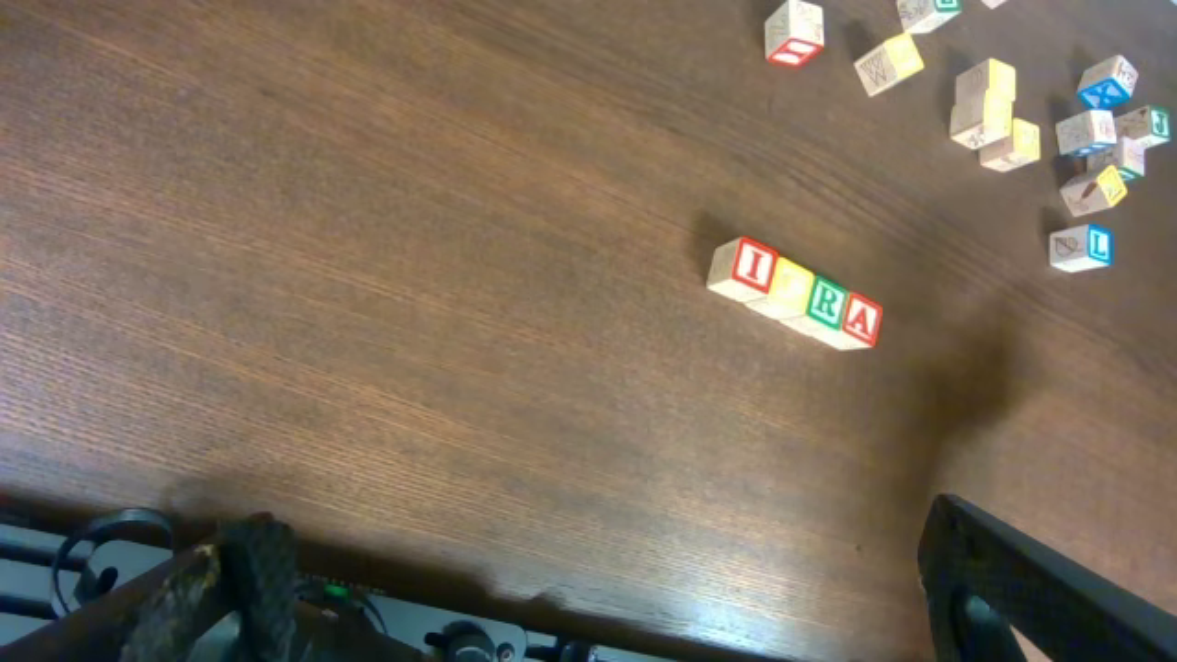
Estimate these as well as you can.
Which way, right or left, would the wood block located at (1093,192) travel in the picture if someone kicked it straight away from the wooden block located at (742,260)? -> Right.
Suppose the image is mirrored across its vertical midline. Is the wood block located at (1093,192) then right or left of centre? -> Left.
